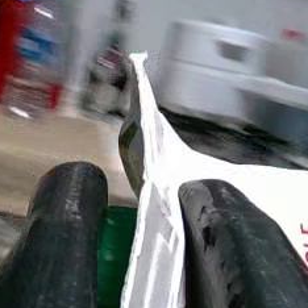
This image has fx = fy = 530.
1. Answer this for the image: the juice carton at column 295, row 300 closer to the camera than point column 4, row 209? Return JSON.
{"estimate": true}
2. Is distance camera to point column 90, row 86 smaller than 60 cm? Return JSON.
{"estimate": false}
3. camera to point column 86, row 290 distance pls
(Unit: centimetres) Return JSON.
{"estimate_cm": 6.2}
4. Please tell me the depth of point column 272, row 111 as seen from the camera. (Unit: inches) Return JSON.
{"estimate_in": 36.6}
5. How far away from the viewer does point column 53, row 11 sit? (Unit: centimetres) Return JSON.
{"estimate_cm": 78.2}
